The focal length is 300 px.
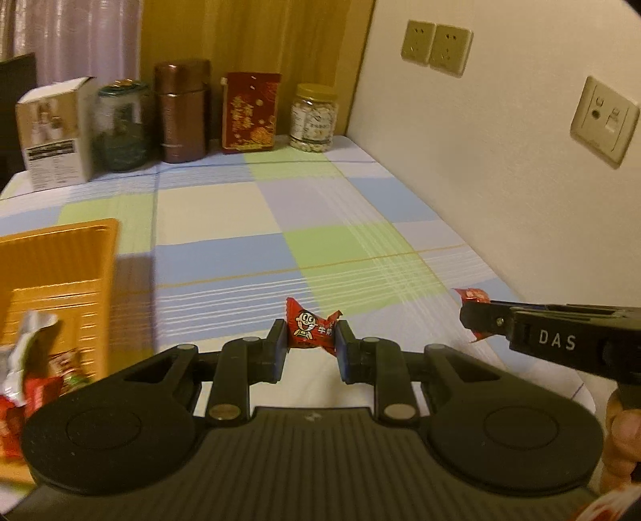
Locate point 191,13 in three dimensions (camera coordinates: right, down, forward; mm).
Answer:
(-234, -469, 407)

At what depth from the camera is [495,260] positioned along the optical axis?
412 mm

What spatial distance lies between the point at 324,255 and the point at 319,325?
0.236 m

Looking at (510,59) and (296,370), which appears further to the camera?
(510,59)

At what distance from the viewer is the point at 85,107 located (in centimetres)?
36.3

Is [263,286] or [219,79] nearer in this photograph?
[263,286]

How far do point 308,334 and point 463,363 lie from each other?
0.265ft

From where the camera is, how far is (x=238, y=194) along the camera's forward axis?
1.513ft

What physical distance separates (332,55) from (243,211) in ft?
1.486

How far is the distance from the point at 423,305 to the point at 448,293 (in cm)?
5.1

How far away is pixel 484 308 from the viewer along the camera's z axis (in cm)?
17.3

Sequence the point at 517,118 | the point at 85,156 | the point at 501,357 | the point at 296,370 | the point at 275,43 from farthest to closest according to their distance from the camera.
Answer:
the point at 275,43, the point at 85,156, the point at 517,118, the point at 501,357, the point at 296,370

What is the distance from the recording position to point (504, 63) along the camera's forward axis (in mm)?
310

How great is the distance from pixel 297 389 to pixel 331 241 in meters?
0.216

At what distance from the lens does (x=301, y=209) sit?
45.4 cm

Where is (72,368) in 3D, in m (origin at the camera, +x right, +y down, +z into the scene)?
(-0.216, 0.104, 0.190)

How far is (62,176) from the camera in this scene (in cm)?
39.5

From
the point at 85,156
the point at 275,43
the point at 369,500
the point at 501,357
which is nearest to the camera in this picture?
the point at 369,500

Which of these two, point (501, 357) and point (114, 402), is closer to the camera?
point (114, 402)

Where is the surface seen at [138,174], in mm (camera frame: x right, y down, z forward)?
(-319, -144, 471)

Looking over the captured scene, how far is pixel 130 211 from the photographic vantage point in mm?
393

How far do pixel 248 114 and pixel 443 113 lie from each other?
0.363 meters

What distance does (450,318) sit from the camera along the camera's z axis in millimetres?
328
